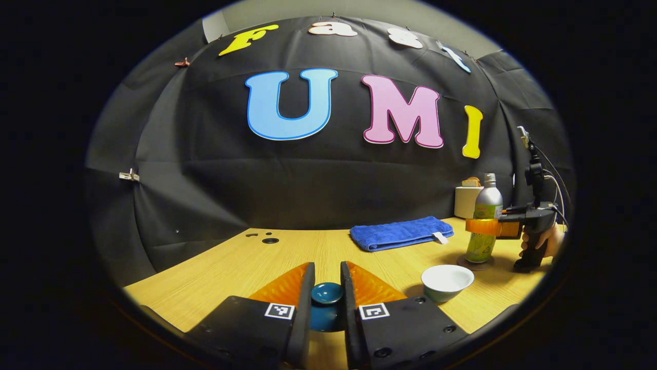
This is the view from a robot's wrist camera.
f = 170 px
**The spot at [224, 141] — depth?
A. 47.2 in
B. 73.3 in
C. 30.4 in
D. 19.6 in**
D.

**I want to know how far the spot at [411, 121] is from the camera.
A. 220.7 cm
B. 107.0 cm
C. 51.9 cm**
C.

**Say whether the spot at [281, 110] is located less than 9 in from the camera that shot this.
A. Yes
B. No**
B.

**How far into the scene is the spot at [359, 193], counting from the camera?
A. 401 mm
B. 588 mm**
B.

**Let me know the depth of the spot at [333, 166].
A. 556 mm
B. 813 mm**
A.

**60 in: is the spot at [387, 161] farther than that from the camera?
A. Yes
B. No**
B.

